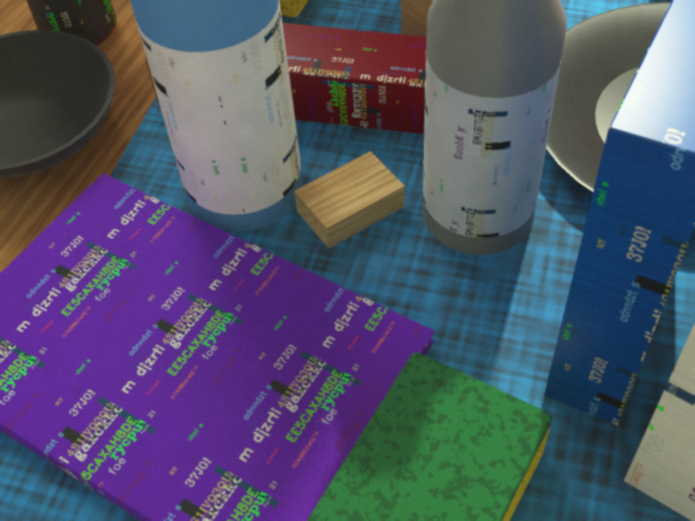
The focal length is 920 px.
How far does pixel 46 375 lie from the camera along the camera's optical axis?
1.496 feet

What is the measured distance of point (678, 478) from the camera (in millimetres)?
388

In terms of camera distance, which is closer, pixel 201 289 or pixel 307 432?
pixel 307 432

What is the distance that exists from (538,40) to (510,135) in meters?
0.051

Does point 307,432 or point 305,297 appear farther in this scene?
point 305,297

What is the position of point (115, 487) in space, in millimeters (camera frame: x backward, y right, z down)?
(-418, -105, 103)

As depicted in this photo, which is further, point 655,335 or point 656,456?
point 655,335

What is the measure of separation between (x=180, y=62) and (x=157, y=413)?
0.166 meters

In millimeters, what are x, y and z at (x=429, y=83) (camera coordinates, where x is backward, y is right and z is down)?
(-433, 39, -83)

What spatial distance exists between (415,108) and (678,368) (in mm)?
256

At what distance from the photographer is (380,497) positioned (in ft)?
1.251

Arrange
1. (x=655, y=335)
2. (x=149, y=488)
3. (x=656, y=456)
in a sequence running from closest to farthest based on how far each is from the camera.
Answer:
(x=656, y=456)
(x=149, y=488)
(x=655, y=335)

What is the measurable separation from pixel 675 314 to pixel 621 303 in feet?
0.394

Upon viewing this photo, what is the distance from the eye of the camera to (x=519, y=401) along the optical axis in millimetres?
405

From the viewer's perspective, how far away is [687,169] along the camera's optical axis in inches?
11.82

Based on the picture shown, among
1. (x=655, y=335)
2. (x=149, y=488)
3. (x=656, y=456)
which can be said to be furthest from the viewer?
(x=655, y=335)

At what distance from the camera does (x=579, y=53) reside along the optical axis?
0.576m

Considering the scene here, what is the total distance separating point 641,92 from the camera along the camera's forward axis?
0.312 metres

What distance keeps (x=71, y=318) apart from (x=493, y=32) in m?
0.256

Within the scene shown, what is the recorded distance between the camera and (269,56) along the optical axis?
1.441ft

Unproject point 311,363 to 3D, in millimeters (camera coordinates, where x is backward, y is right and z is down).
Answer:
(-452, -18, 51)

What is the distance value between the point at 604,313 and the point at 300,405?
15.0 cm

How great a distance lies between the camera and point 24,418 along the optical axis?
1.449 ft
